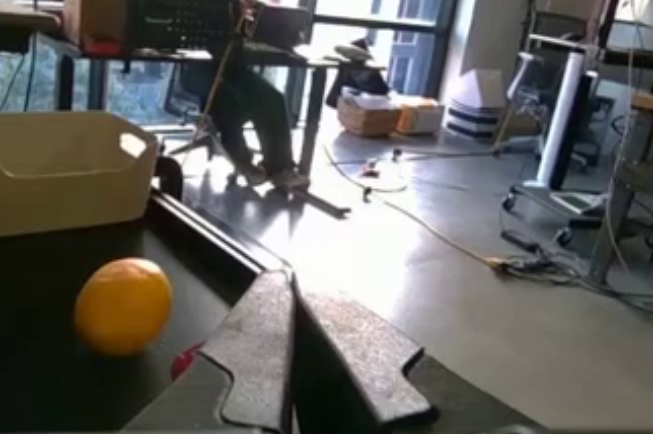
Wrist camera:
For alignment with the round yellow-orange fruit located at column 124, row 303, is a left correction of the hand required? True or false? true
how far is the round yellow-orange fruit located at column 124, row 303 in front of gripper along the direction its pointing roughly 25.1 centimetres
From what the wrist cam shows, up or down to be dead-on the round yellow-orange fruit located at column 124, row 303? down
